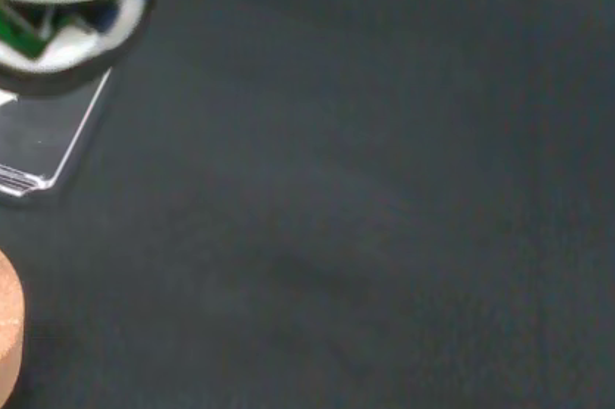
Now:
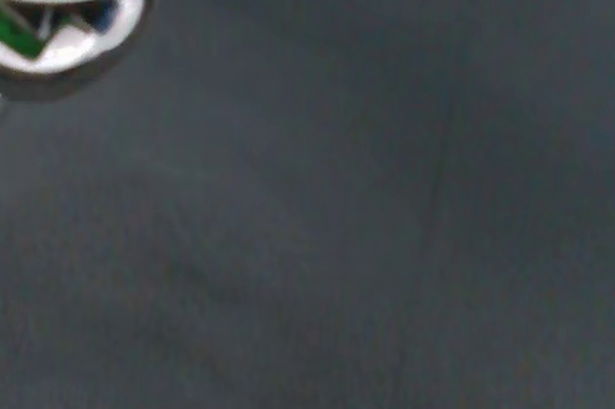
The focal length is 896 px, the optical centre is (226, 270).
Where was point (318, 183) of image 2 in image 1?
[411, 157]
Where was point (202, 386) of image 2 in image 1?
[333, 375]
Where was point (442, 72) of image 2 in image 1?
[516, 26]
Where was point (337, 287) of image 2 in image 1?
[454, 255]
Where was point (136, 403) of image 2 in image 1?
[270, 403]
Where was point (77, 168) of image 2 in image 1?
[166, 188]
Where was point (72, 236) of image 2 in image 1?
[174, 252]
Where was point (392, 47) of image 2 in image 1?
[458, 13]
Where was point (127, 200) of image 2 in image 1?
[221, 209]
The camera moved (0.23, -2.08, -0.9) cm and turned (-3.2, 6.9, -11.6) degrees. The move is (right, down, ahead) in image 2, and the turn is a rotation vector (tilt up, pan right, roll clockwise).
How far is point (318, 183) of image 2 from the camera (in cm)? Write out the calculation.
In image 1: (411, 157)
Lens distortion: small
Without the rotation = (411, 157) rotated by (3.2, -6.9, 11.6) degrees = (326, 137)
Disparity in y = 137 - 183 = -46 px
Pixels from centre = 137 - 270 = -133 px
Depth = (focal length * move down - pixels from centre * move ahead) / disparity = (896 * (-2.08) - (-133) * (-0.9)) / (-46) = (-1863.68 - 119.7) / (-46) = -1983.38 / (-46) = 43.1 cm
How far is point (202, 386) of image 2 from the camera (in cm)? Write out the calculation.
In image 1: (333, 375)
Lens distortion: small
Without the rotation = (333, 375) rotated by (3.2, -6.9, 11.6) degrees = (207, 333)
Disparity in y = 333 - 386 = -53 px
Pixels from centre = 333 - 270 = 63 px
Depth = (focal length * move down - pixels from centre * move ahead) / disparity = (896 * (-2.08) - 63 * (-0.9)) / (-53) = (-1863.68 - (-56.7)) / (-53) = -1806.98 / (-53) = 34.1 cm
